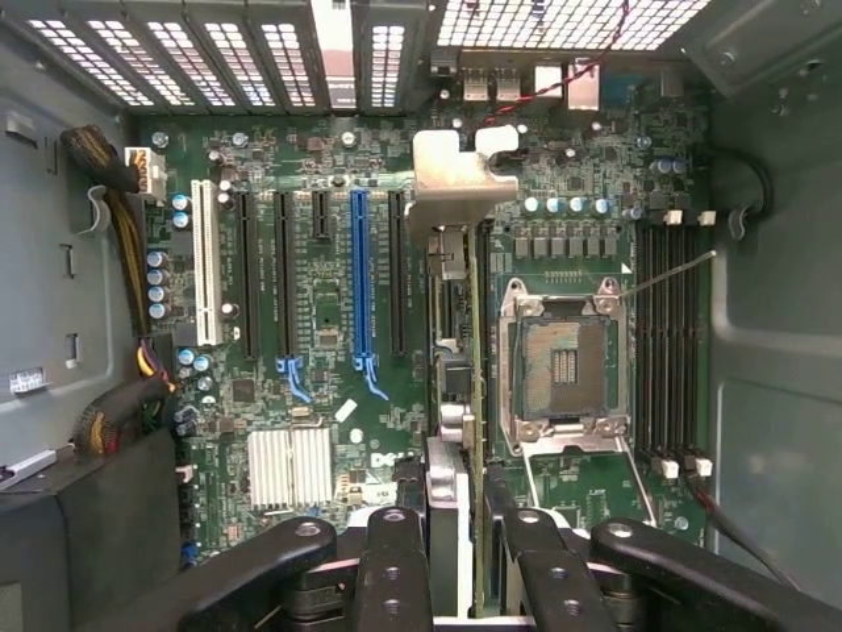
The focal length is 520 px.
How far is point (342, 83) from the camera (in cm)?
24.4
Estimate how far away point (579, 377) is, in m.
0.300
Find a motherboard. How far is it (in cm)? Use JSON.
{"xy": [322, 336], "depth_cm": 28.7}
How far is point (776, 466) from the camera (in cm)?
26.1
